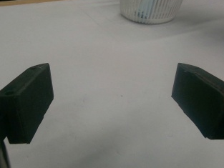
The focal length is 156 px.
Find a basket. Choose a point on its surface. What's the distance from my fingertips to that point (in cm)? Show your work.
Where the fingertips would meet: pixel (113, 75), depth ≈ 10.8 cm
Basket: pixel (150, 8), depth ≈ 28.5 cm
Ahead = object depth − fingertip depth = 28.5 − 10.8 = 17.7 cm
Right of the fingertips ≈ 7.8 cm
Down from the fingertips ≈ -13.2 cm
Straight-line distance = √(ahead² + right² + down²) = √(17.7² + 7.8² + (-13.2)²) = 23.4 cm
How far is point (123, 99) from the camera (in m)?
0.17
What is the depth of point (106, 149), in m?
0.13
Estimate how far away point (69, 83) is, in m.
0.18
